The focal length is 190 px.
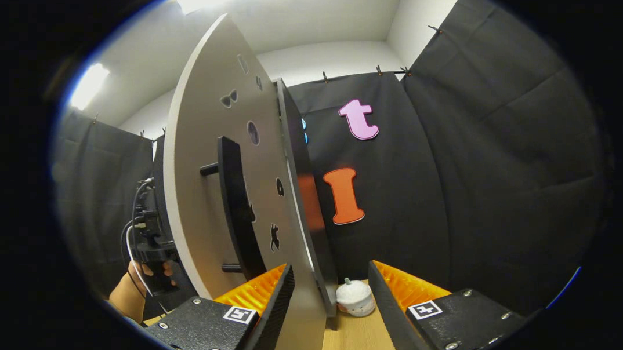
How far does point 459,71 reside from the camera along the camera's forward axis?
0.536 m

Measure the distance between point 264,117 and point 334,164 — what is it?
0.666 metres

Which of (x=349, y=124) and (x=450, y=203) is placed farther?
(x=349, y=124)

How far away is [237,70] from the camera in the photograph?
262 millimetres

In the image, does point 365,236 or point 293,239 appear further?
point 365,236

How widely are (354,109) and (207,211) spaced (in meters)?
1.108

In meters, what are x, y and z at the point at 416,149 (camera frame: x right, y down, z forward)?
(0.595, -0.169, 0.934)

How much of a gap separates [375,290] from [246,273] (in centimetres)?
10.0

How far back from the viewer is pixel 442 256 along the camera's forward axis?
30.39 inches

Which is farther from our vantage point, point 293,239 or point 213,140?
point 293,239

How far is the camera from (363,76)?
1130 millimetres

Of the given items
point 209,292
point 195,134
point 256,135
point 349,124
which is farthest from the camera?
point 349,124

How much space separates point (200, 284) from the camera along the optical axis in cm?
9.7

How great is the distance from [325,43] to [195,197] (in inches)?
102.78

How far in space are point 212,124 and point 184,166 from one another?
0.256 ft

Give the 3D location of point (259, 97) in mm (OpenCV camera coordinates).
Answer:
(-120, -199, 375)

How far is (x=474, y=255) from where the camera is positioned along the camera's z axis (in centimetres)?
57.6

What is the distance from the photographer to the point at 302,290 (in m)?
0.322

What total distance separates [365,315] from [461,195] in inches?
30.56

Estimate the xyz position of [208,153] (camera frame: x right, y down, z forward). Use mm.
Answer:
(-101, -24, 160)

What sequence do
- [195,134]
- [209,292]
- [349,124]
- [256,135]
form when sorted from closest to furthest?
1. [209,292]
2. [195,134]
3. [256,135]
4. [349,124]

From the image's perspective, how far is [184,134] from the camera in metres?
0.126

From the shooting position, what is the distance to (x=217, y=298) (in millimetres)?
77
